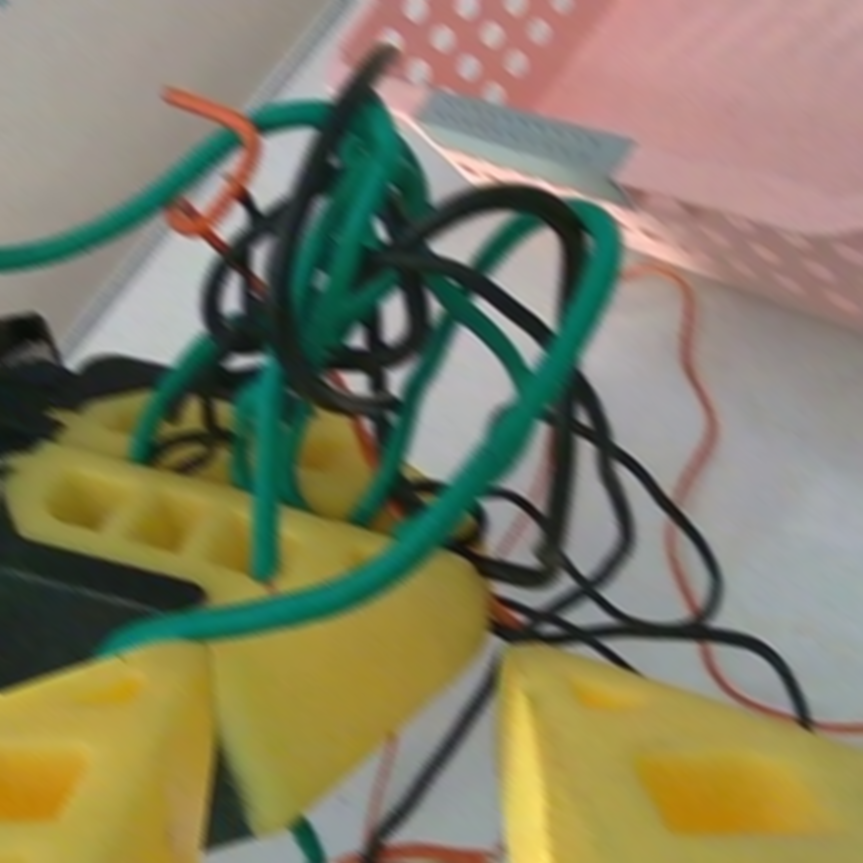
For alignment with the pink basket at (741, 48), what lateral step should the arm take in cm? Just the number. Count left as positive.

-12.7

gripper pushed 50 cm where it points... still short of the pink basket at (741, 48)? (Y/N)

N

